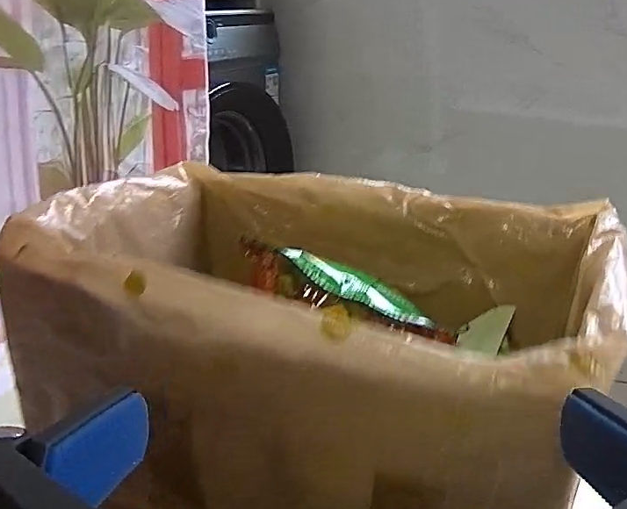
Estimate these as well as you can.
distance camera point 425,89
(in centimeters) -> 143.2
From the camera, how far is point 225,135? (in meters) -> 1.388
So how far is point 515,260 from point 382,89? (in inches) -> 46.0
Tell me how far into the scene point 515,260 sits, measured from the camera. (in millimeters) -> 376
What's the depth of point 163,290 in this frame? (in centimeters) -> 25.2
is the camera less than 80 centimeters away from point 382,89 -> No
